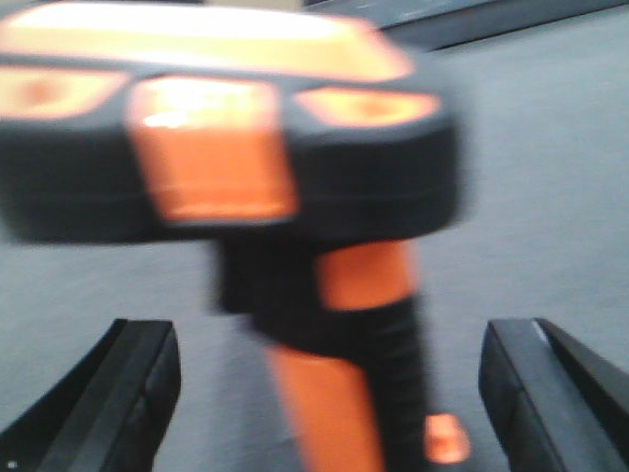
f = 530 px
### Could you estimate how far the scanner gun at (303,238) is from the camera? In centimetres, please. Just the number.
11.0

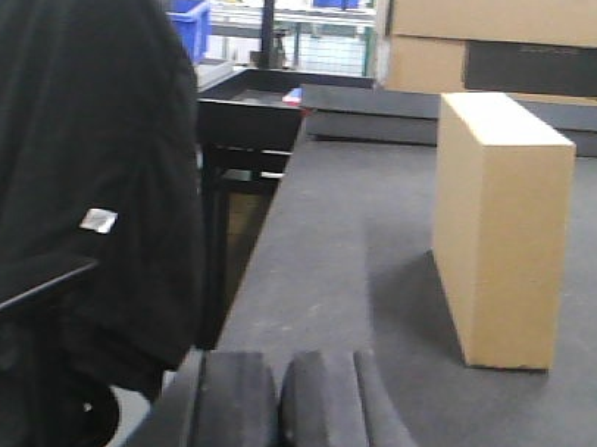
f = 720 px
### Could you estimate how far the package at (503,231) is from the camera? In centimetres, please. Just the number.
43.1

